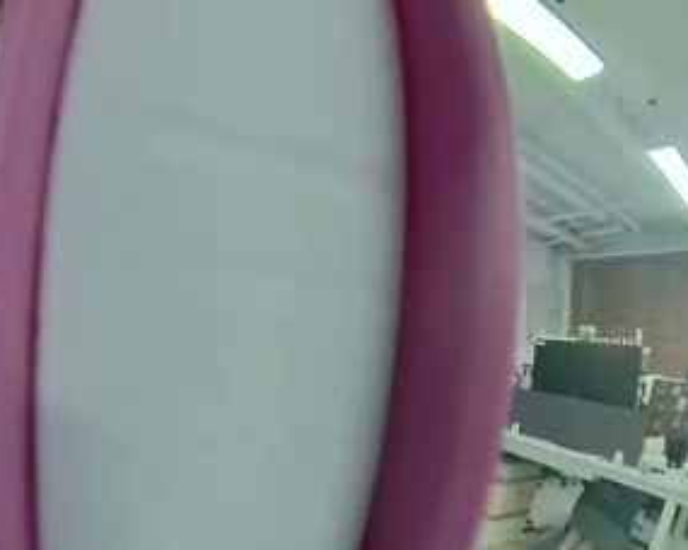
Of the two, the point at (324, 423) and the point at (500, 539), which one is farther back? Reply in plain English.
It's the point at (500, 539).
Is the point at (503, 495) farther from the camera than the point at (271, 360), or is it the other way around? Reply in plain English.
The point at (503, 495) is further away.
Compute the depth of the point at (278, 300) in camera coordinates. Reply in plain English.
I'd say 0.047 m.
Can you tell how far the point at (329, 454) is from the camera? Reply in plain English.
It's 0.050 m away.
